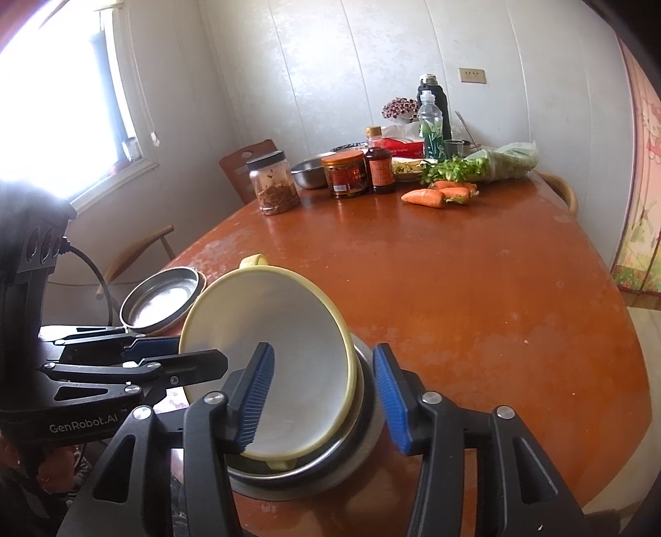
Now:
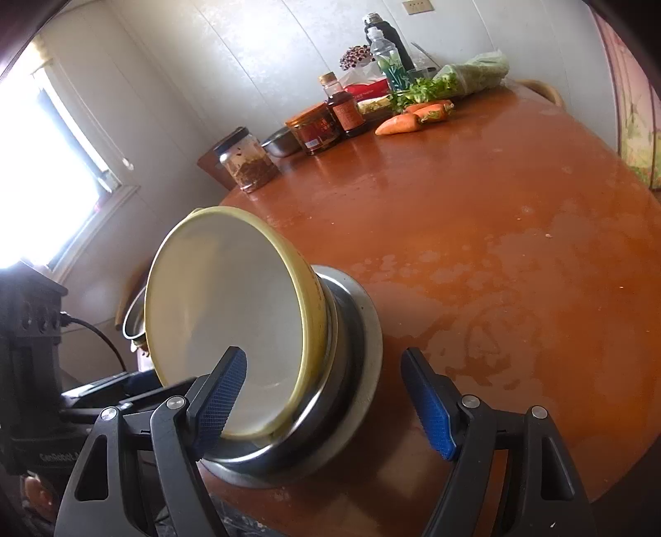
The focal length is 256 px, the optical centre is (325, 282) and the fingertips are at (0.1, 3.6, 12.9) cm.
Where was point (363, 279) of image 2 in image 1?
[367, 342]
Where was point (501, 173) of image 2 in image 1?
[503, 275]
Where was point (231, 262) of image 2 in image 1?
[276, 312]
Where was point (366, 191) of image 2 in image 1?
[382, 258]
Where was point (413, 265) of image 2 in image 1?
[411, 342]
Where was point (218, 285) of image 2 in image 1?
[257, 325]
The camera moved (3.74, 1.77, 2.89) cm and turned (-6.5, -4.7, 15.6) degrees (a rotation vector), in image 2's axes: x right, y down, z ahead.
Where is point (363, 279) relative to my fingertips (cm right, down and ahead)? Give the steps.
In image 1: (367, 342)
Lens distortion: small
With the camera's turn undone = (367, 342) rotated by (6.5, 4.7, -15.6) degrees = (399, 297)
Shift in x = 399 - 363 = 36 px
Pixels from centre = 399 - 325 = 74 px
Depth = (focal length * move right - pixels from centre * move ahead) / shift = (256 * 3.74 - 74 * 2.89) / 36 = (957.44 - 213.86) / 36 = 743.58 / 36 = 20.7 cm
Right of the camera = (x - centre x) * depth / focal length = (363 - 325) * 20.7 / 256 = 3.1 cm
Down from the camera = (y - centre y) * depth / focal length = (279 - 282) * 20.7 / 256 = -0.2 cm
Offset = (right, down, depth) - fingertips = (3.1, -0.2, 20.7) - (0.1, 3.6, 12.9) = (3.0, -3.8, 7.8) cm
If I closed now, would that point be between the fingertips? no
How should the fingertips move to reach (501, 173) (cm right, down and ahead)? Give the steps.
In image 1: (503, 275)
Lens distortion: too large to triangulate
Estimated depth ≈ 20.2 cm
Right of the camera ≈ 18.4 cm
Down from the camera ≈ -11.4 cm
Offset = (right, down, depth) - fingertips = (18.4, -11.4, 20.2) - (0.1, 3.6, 12.9) = (18.3, -15.0, 7.3) cm
If I closed now, would that point be between the fingertips? no
